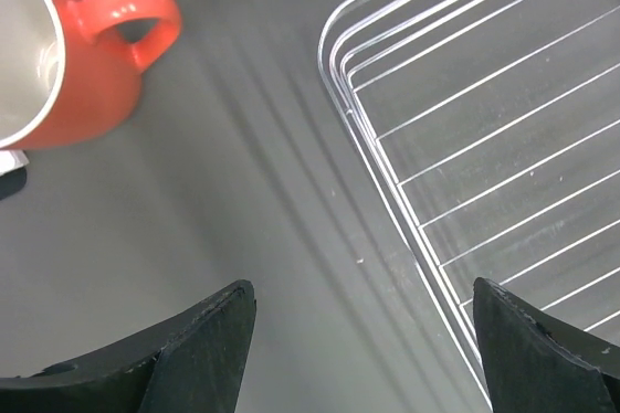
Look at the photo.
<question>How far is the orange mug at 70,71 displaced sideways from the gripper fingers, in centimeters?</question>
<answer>Left by 11.5 cm.</answer>
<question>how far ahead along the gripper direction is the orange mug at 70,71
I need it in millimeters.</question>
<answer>74 mm.</answer>
